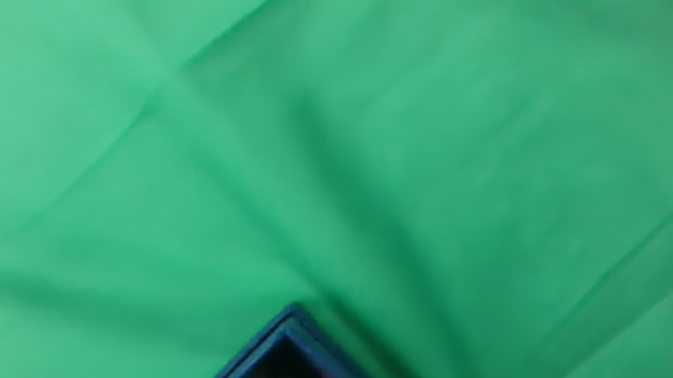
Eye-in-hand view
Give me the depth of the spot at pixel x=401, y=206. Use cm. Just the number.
31.3

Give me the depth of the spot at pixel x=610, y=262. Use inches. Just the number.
12.2

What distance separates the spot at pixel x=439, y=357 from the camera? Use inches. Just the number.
12.1

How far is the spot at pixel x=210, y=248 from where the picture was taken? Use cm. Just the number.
31.3

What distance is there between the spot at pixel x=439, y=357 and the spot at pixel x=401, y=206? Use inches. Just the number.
2.3

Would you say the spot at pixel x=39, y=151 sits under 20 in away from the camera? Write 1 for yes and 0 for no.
1

